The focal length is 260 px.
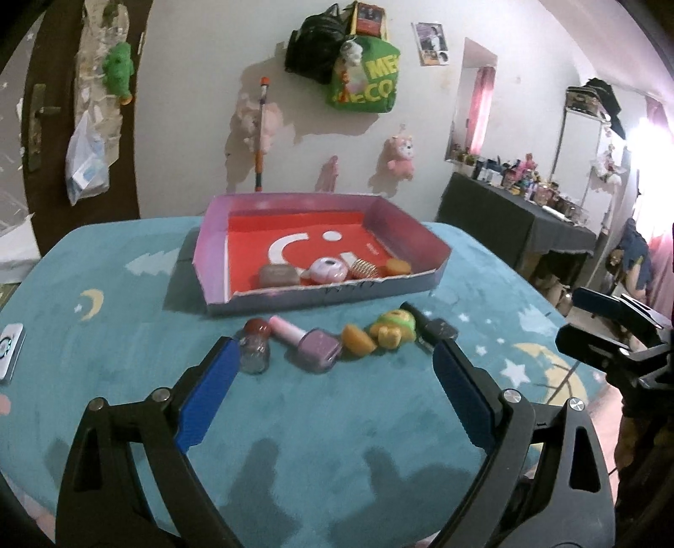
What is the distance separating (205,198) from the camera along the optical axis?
1.20 m

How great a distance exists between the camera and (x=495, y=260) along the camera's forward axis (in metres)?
0.49

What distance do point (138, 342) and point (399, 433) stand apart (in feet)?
0.86

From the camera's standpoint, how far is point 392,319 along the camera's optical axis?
24.9cm

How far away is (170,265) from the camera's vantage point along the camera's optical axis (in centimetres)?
32.3

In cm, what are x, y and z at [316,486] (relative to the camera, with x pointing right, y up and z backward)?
(-1.3, -15.1, -13.4)

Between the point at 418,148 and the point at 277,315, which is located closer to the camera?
the point at 277,315

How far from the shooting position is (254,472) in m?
0.14

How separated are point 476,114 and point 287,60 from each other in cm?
117.6

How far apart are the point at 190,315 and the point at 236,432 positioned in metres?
0.15

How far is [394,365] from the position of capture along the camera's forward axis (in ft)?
0.79

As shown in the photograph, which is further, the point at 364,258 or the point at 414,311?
the point at 364,258

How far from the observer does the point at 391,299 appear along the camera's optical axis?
1.087 feet

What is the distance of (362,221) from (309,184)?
896mm

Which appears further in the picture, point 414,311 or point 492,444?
point 414,311

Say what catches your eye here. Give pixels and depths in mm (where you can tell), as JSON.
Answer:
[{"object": "pink cap", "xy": [286, 329], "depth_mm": 245}, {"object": "red floor", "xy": [323, 251]}]

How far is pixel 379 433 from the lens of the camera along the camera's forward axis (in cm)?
17.6

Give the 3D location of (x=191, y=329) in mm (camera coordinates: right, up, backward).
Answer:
(-149, -63, -237)
